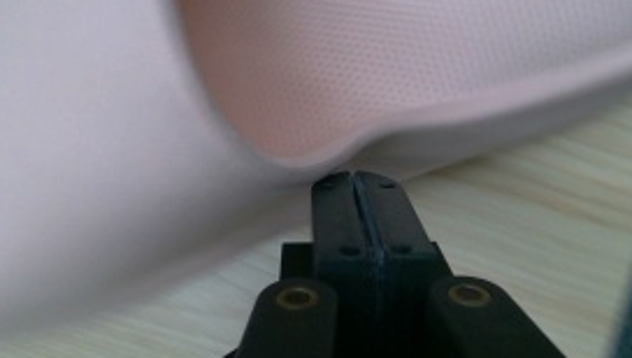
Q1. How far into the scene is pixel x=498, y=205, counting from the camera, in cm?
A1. 15.6

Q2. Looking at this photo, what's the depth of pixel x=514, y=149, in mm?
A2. 156

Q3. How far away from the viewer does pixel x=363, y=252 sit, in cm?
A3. 8.3

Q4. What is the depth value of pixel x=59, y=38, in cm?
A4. 12.4

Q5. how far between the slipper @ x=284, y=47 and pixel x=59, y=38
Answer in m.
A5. 0.064

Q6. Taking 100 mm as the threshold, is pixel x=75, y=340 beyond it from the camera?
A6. yes

